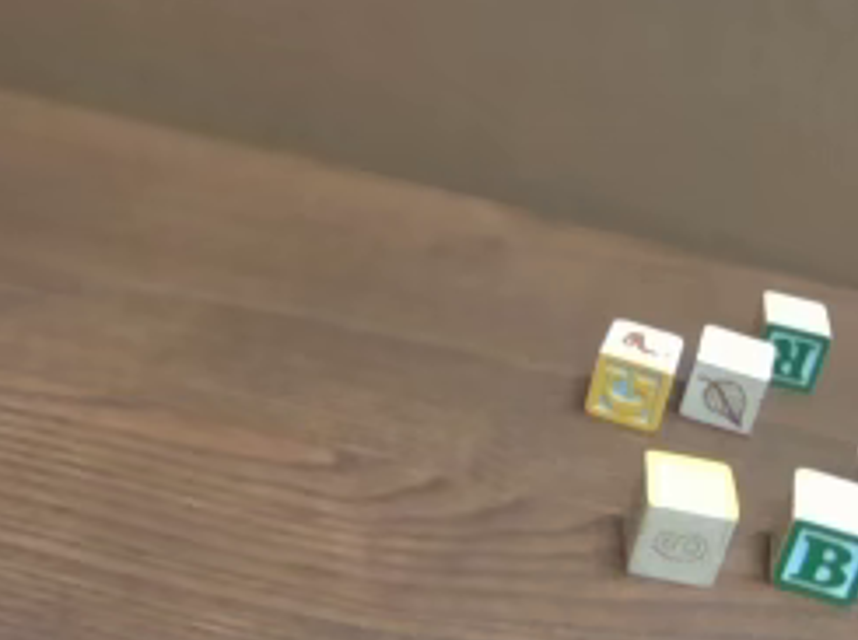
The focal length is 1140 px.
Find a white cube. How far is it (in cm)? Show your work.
Location: (733, 358)
Edges: (714, 426), (742, 336)
Size in pixels = sqrt((742 - 714)^2 + (426 - 336)^2) = 94 px
Physical size: about 3.9 cm
Distance from the camera = focal length * physical size / size in pixels = 1140 * 3.9 / 94 = 47.3 cm
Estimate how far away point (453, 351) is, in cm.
48.2
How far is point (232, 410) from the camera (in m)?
0.413
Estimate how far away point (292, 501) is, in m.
0.378
